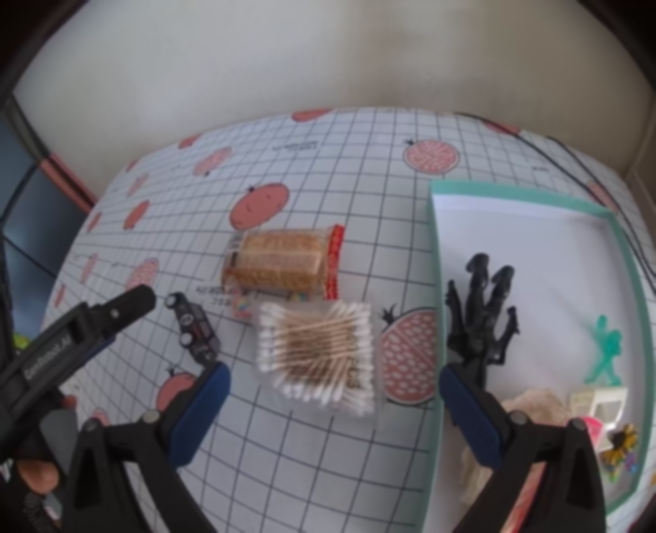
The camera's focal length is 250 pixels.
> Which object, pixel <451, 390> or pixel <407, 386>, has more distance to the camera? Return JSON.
{"result": "pixel <407, 386>"}
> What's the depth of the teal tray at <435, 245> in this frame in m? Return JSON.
{"result_m": 0.167}
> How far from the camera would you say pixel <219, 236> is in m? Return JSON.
{"result_m": 0.248}
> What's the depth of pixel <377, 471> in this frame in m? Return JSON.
{"result_m": 0.132}
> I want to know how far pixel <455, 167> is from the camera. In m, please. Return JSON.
{"result_m": 0.224}
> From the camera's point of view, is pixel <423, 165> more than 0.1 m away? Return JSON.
{"result": true}
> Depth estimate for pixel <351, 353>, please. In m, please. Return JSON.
{"result_m": 0.147}
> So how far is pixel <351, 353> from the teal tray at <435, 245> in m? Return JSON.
{"result_m": 0.095}
